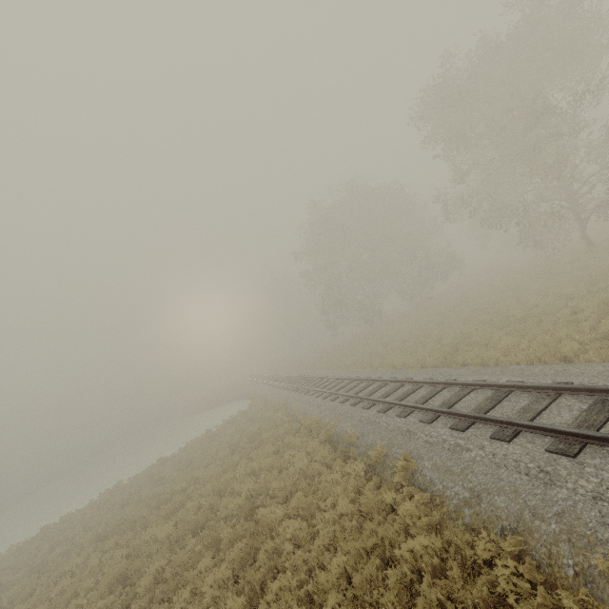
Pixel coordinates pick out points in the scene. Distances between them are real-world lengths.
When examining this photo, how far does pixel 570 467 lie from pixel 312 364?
2829 centimetres

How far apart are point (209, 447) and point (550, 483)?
62.2 feet

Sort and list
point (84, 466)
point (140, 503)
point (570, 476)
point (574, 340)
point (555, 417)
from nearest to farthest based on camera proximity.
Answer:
1. point (570, 476)
2. point (555, 417)
3. point (574, 340)
4. point (140, 503)
5. point (84, 466)

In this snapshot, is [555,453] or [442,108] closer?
[555,453]

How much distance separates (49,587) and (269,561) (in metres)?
10.5

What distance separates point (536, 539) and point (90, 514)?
23.1 meters

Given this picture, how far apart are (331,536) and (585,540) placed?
467cm

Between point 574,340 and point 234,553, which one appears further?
point 574,340

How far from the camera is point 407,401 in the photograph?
1098 centimetres

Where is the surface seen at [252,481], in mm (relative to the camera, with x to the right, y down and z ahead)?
(-1859, 6361, 10914)

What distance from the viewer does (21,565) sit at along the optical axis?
15.1m

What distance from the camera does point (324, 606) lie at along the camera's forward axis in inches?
205

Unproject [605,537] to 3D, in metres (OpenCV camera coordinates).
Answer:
(3.97, 3.07, 4.02)

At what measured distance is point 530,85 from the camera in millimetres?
17812

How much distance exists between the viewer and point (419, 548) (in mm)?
5172

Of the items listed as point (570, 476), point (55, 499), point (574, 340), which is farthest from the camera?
point (55, 499)

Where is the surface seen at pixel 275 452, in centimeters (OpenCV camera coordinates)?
(-133, 679, 1397)

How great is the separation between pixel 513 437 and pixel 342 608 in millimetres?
4590

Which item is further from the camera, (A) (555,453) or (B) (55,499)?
(B) (55,499)
